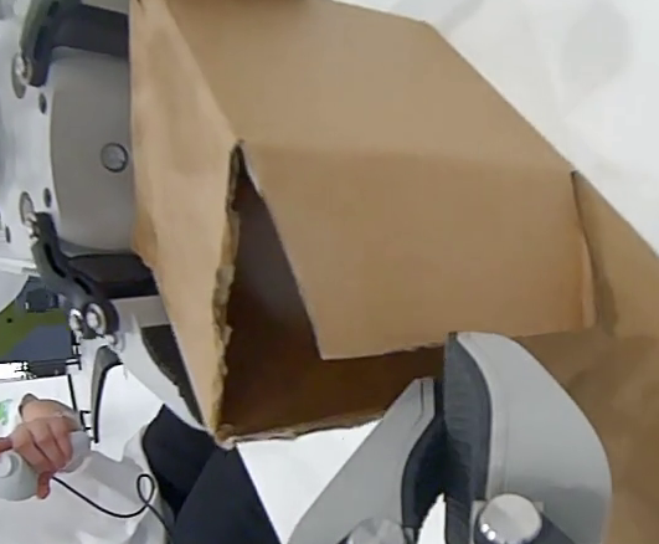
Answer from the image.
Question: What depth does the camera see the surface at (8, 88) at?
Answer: around 20.8 cm

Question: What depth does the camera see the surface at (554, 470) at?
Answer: around 8.3 cm

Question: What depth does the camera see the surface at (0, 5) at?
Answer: around 25.4 cm

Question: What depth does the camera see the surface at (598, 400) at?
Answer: around 12.8 cm

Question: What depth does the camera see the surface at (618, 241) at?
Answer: around 12.0 cm

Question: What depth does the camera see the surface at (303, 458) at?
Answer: around 33.9 cm

